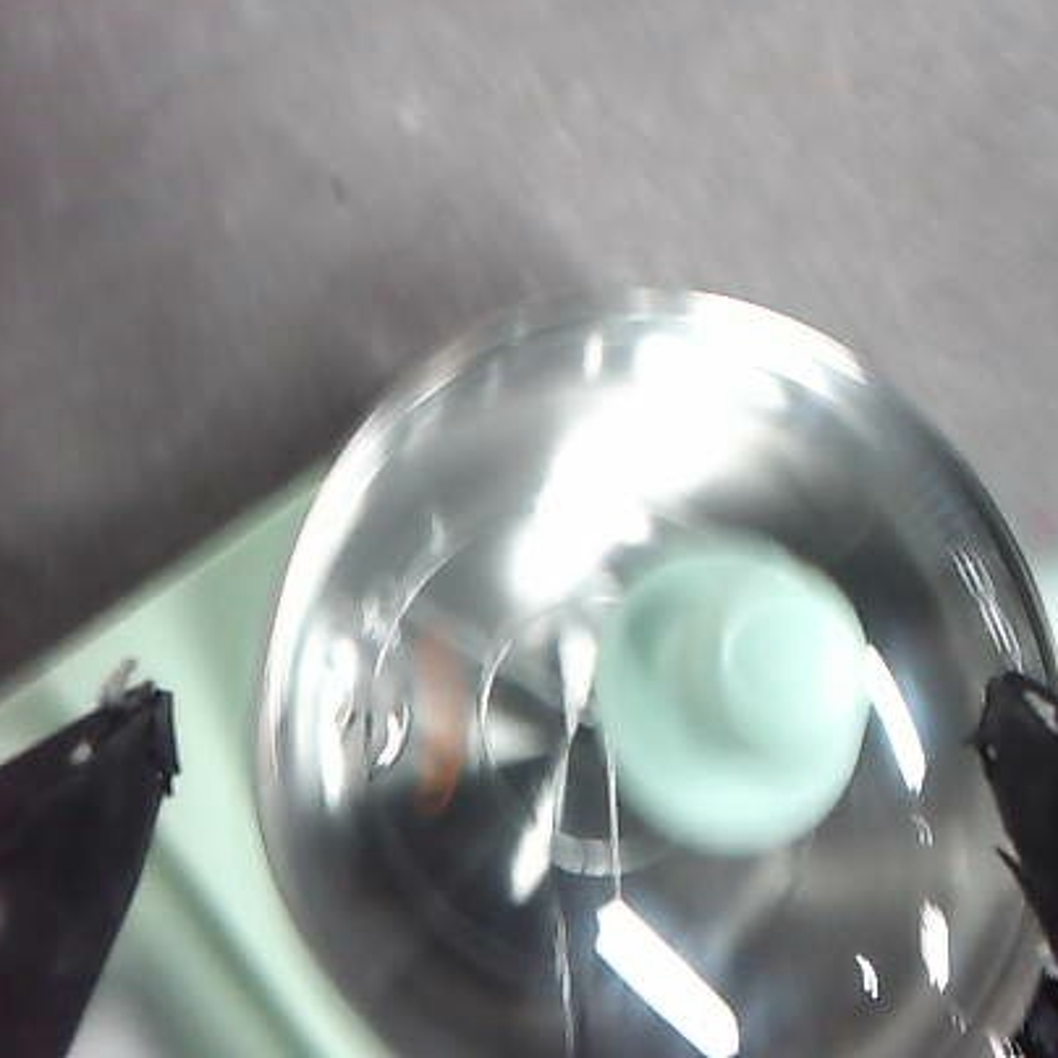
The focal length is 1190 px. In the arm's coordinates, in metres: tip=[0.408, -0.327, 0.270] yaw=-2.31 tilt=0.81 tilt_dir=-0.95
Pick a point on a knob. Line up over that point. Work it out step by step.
Knob: at (731, 690)
Where the gripper would land: (467, 828)
Gap right in the picture ≈ 0.033 m
Gap up in the picture ≈ 0.014 m
Picture right, in the arm's axes = (cos(yaw), sin(yaw)) = (cos(-2.31), sin(-2.31)) = (-0.674, -0.739)
Picture up, in the arm's axes = (-sin(yaw), cos(yaw)) = (0.739, -0.674)
Move = gap right * picture right + gap up * picture up = 0.033 * (-0.674, -0.739) + 0.014 * (0.739, -0.674) = (-0.012, -0.034) m
New position = tip + move = (0.408, -0.327) + (-0.012, -0.034) = (0.396, -0.361) m
Length of the move = sqrt((-0.012)^2 + (-0.034)^2) = 0.036 m
Lined up before moving (within 0.02 m)? 0.036 >= 0.02, so no
